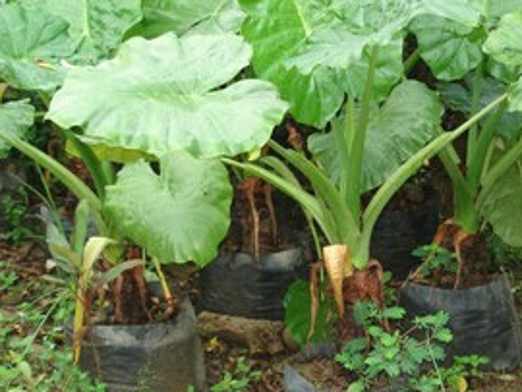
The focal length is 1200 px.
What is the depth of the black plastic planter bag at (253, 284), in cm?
301.8
